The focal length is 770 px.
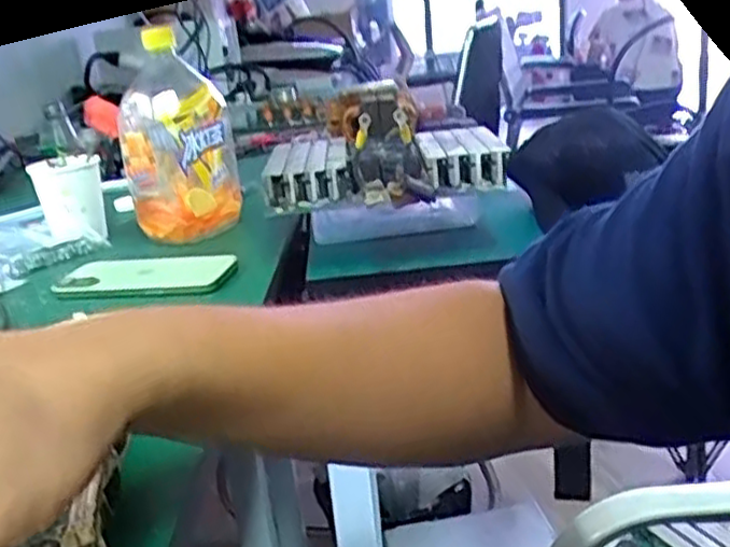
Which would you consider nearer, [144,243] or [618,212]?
[618,212]

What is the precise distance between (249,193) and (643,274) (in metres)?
0.65

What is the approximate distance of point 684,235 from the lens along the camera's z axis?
0.30 meters

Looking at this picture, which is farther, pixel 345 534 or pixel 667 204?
pixel 345 534

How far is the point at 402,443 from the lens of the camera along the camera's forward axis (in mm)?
359

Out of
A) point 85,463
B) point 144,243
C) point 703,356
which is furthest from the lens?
point 144,243

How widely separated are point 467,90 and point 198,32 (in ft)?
3.49

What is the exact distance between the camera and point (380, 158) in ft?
2.17

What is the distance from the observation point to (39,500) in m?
0.22

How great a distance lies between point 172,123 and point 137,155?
0.04 m

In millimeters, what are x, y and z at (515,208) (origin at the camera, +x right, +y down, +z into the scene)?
(153, -66, 782)

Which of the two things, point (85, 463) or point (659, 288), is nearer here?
point (85, 463)

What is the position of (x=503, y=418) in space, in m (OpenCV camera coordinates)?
(0.069, 0.072, 0.384)

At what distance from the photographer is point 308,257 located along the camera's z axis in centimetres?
70.8

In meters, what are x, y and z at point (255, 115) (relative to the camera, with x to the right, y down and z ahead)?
(-0.232, -0.335, 1.632)

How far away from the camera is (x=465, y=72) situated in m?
1.21

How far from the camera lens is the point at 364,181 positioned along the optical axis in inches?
25.29

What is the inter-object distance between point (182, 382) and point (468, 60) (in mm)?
1038

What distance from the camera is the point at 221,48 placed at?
7.230 feet

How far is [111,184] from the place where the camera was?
101.5 cm

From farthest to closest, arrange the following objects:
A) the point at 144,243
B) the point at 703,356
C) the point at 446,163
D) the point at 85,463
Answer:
the point at 144,243
the point at 446,163
the point at 703,356
the point at 85,463

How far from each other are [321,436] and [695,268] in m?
0.17

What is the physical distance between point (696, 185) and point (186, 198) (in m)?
0.52
